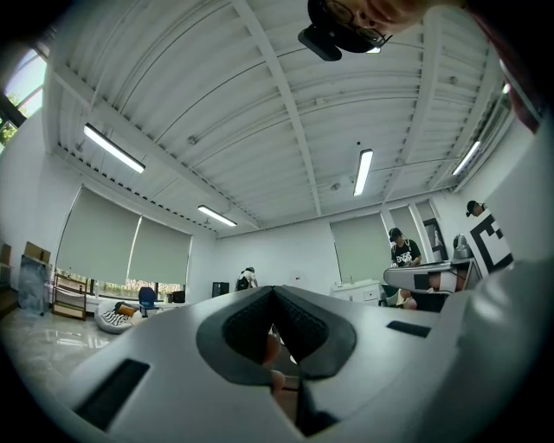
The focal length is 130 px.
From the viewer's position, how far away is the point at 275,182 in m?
2.526

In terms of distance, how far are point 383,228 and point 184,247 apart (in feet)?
19.656

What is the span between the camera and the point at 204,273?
403.9 cm

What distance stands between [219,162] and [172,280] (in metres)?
3.584

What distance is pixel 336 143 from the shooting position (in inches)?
66.95

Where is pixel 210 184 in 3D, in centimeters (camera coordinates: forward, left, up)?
(238.6, 125.4, 73.7)

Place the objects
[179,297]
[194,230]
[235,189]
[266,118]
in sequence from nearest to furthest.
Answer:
[266,118]
[235,189]
[179,297]
[194,230]

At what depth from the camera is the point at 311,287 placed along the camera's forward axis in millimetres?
3128

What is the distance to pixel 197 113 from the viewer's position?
1.168 m

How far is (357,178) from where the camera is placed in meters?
1.986

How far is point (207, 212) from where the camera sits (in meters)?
2.601

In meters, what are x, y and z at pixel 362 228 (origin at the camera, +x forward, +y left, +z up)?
(3.243, -2.459, -0.196)

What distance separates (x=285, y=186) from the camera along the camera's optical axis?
2635 millimetres

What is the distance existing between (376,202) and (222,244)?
5.232 metres

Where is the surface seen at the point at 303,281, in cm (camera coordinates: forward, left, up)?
(325.5, -77.7, -159.7)

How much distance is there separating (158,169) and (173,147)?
652mm

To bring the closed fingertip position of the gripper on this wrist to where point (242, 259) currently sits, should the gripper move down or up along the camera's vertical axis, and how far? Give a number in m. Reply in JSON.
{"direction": "down", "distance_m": 1.181}

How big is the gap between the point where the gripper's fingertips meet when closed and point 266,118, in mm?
1821

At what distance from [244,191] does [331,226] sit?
2.559 metres

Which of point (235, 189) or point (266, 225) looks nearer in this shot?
point (235, 189)

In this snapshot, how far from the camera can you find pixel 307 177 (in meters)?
2.413

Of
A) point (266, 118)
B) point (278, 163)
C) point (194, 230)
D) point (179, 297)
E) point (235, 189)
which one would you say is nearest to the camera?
point (266, 118)

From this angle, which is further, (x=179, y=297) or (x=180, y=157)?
(x=179, y=297)

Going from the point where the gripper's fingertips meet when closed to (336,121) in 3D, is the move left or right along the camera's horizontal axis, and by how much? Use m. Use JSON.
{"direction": "right", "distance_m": 0.812}

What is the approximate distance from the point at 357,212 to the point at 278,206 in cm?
232.0

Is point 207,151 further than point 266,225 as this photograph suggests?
No

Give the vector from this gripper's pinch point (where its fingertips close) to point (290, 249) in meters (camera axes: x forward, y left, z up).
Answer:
(3.606, -0.461, -0.754)
